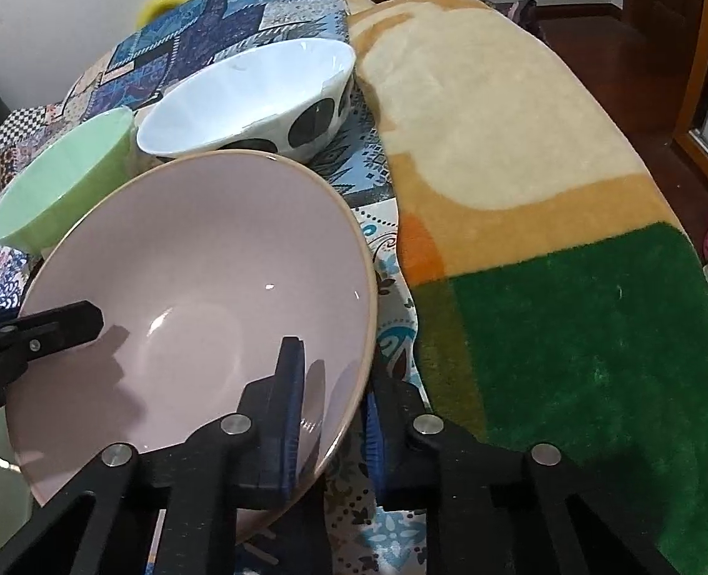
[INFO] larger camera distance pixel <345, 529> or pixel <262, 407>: Pixel <345, 529>.
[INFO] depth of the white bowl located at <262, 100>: 0.247 m.
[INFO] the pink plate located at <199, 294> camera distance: 0.165 m.
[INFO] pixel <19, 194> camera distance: 0.219 m.
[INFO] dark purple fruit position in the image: Not in the image.
